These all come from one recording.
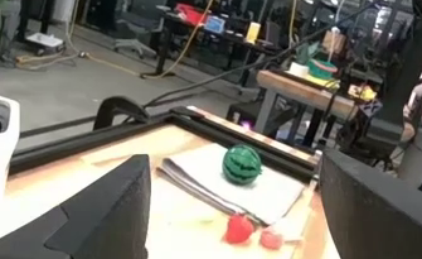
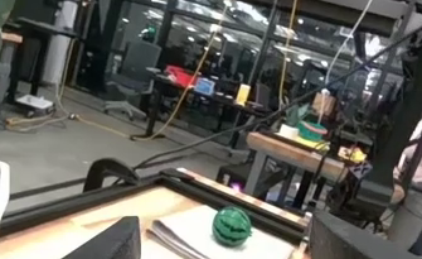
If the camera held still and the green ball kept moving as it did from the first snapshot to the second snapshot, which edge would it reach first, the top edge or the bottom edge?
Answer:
The bottom edge.
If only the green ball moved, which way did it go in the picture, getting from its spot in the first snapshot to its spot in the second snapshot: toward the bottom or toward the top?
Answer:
Toward the bottom.
